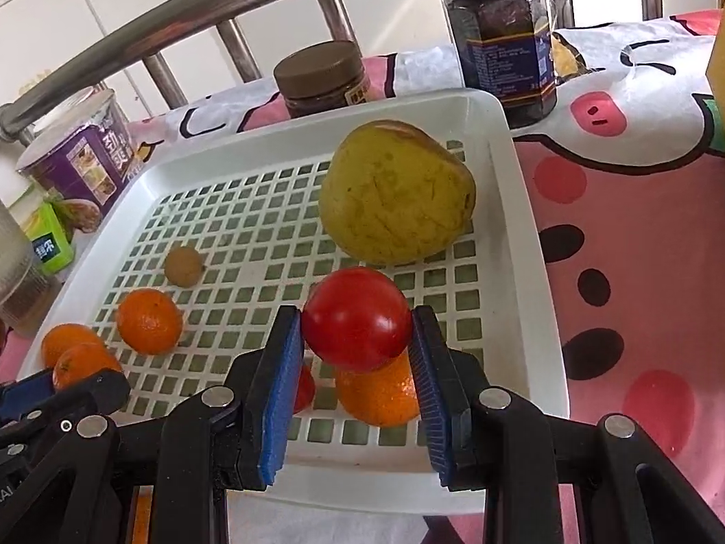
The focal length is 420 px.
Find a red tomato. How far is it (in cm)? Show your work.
Pixel: (355, 319)
Endpoints: (319, 283), (394, 358)
Size in the image = √((394 - 319)² + (358 - 283)²) = 106 px
True size ≈ 2.9 cm
Distance from the camera = focal length × true size / size in the image = 420 × 2.9 / 106 = 11.5 cm
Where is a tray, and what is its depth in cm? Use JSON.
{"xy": [237, 198], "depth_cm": 30.8}
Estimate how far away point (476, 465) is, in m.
0.06
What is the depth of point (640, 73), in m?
0.27
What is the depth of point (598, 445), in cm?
6.1
